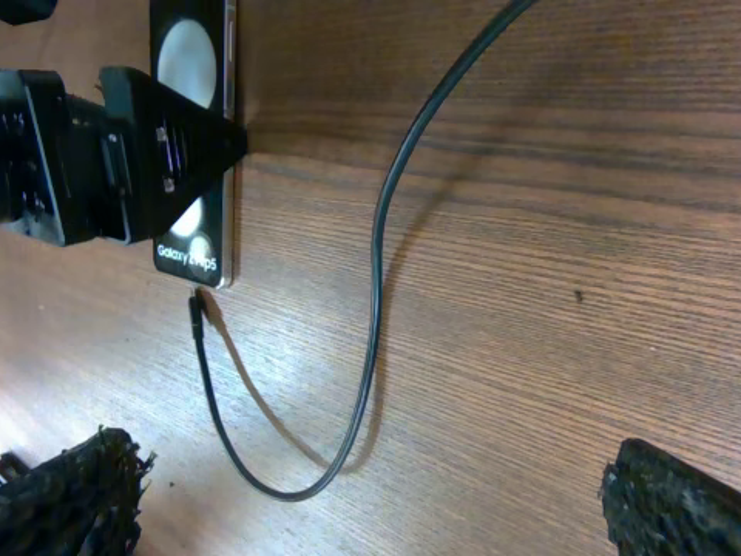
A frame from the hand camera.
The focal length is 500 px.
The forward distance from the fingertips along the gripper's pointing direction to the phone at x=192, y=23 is 22.8 cm.
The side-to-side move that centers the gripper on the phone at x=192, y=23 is 10.2 cm to the left.
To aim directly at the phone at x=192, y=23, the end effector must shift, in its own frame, up.
